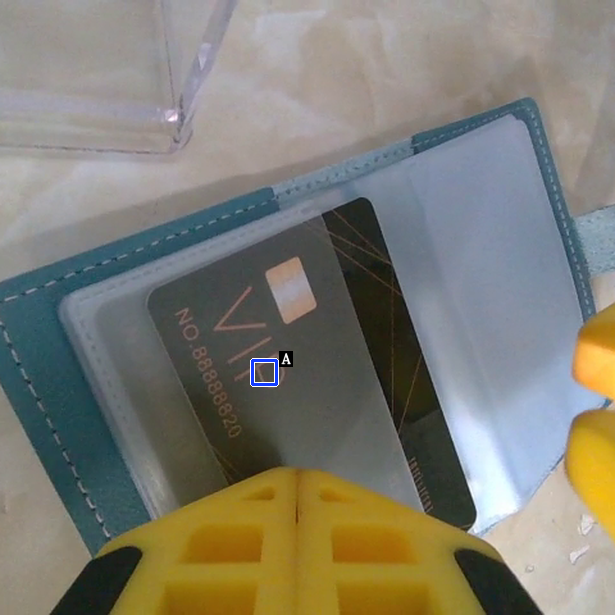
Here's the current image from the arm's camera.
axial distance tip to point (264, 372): 1.0 cm
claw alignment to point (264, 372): 0.6 cm left / 2.1 cm up
